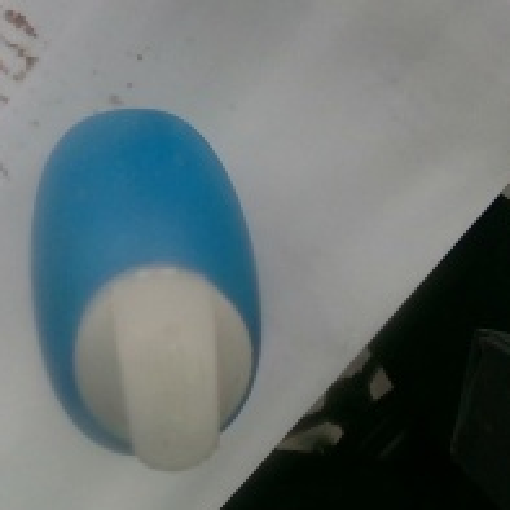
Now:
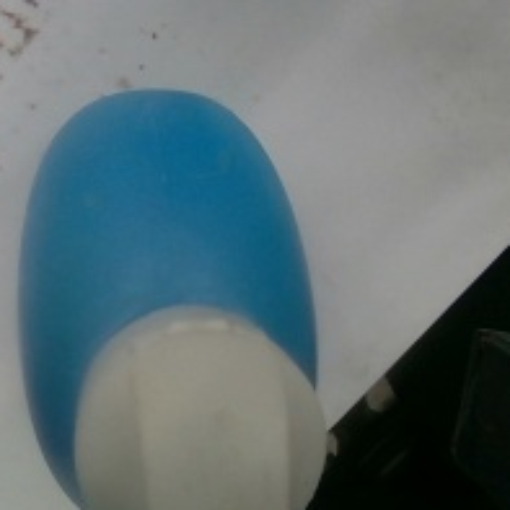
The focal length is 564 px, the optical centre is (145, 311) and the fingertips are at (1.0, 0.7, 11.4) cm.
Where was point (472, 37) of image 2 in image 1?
[423, 41]
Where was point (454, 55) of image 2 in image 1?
[407, 58]
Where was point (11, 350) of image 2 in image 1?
[28, 331]
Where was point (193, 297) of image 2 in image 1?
[158, 258]
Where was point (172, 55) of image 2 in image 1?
[156, 73]
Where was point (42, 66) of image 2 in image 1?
[43, 88]
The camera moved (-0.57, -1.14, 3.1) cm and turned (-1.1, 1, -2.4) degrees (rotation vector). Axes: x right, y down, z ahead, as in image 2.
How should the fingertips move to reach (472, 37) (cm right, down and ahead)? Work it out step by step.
Same point in image 1: (423, 41)
Lens distortion: small
Corrected for the turn = (423, 41) rotated by (1.1, -1, 2.4) degrees = (425, 42)
Shift in x = 425 - 472 = -47 px
Pixels from centre = 425 - 145 = 280 px
Depth = (focal length * move right - pixels from centre * move ahead) / shift = (564 * (-0.57) - 280 * 3.1) / (-47) = (-321.48 - 868) / (-47) = -1189.48 / (-47) = 25.3 cm
Right of the camera ~ 14.8 cm
Down from the camera ~ -12.5 cm
From the fingertips = (right, down, depth) - fingertips = (14.8, -12.5, 25.3) - (1.0, 0.7, 11.4) = (13.8, -13.2, 13.9) cm
Between the fingers? no
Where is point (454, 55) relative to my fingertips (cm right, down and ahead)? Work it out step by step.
Same point in image 1: (407, 58)
Lens distortion: small
Corrected for the turn = (407, 58) rotated by (1.1, -1, 2.4) degrees = (408, 58)
Shift in x = 408 - 454 = -46 px
Pixels from centre = 408 - 145 = 263 px
Depth = (focal length * move right - pixels from centre * move ahead) / shift = (564 * (-0.57) - 263 * 3.1) / (-46) = (-321.48 - 815.3) / (-46) = -1136.78 / (-46) = 24.7 cm
Right of the camera ~ 13.6 cm
Down from the camera ~ -11.4 cm
From the fingertips = (right, down, depth) - fingertips = (13.6, -11.4, 24.7) - (1.0, 0.7, 11.4) = (12.6, -12.1, 13.3) cm
Between the fingers? no
